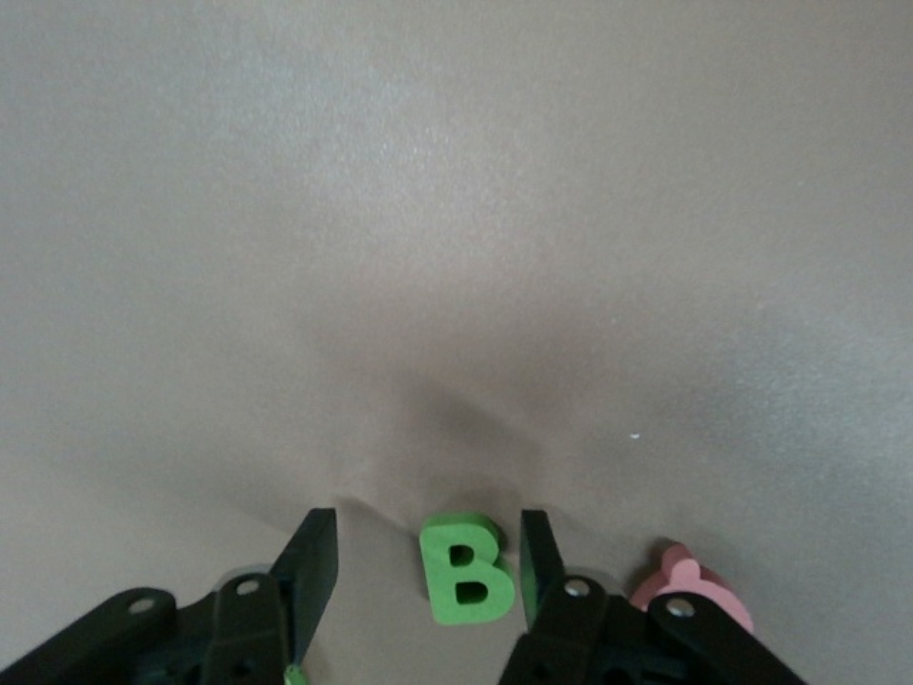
### will need to grip the small green letter at (471, 584), how wide is it
Measure in meters. Leave out the unit.
0.023

### What length does the small green letter at (471, 584) have, in meters? Leave out the unit.
0.033

